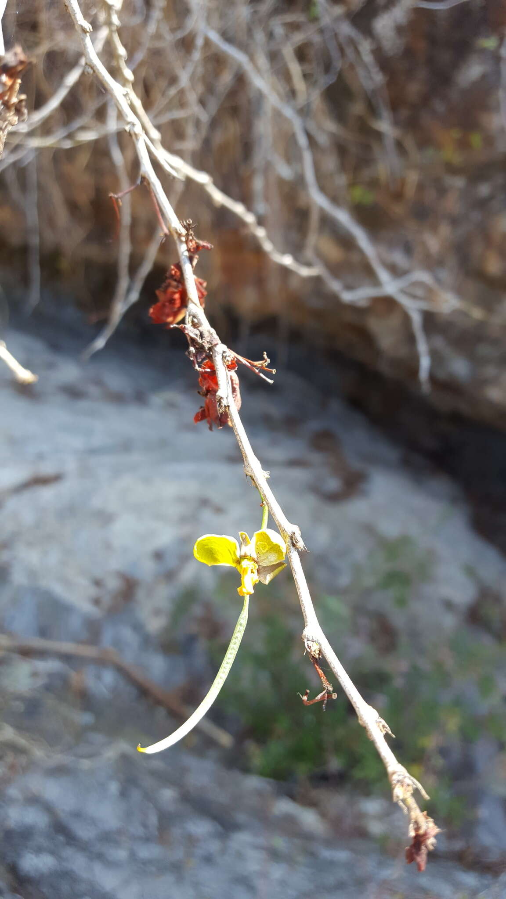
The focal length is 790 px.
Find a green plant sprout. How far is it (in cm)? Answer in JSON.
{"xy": [250, 573], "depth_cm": 22.1}
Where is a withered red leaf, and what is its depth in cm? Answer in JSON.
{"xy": [421, 840], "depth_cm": 19.7}
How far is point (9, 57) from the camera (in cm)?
24.8
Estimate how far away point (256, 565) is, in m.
0.23
